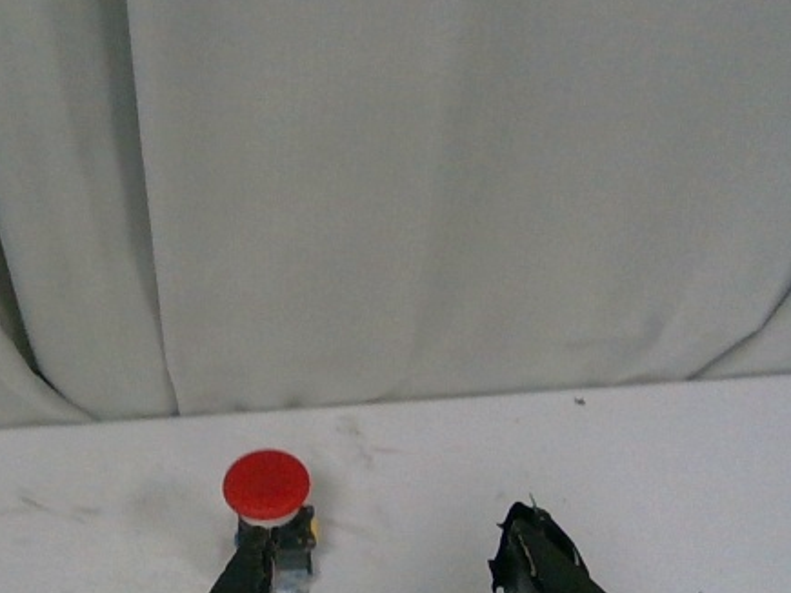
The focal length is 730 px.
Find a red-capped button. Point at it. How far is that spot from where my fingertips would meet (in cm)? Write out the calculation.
Where the fingertips would meet: pixel (357, 538), depth ≈ 10.0 cm
Red-capped button: pixel (268, 481), depth ≈ 31.6 cm
Forward = object depth − fingertip depth = 31.6 − 10.0 = 21.6 cm
Right of the fingertips ≈ -2.2 cm
Down from the fingertips ≈ 2.3 cm
Straight-line distance = √(forward² + right² + down²) = √(21.6² + (-2.2)² + 2.3²) = 21.8 cm
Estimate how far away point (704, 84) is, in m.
0.298
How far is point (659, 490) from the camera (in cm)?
39.7
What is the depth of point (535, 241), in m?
0.352
